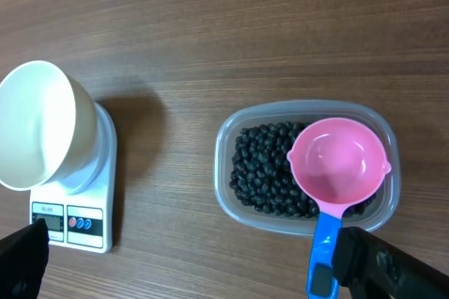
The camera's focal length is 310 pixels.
1. In the camera's view, shifting the gripper which way, right or left, would narrow the sideways gap to the beads at (x=265, y=172)?
right
2. A horizontal scan of the image sees the beads at (x=265, y=172) before the scoop at (x=338, y=164). At which edge, left or right, does the scan finish?
right
3. After a pan to centre the scoop at (x=338, y=164) that stops halfway, on which side of centre does the scoop at (x=338, y=164) remain, right or left?
right
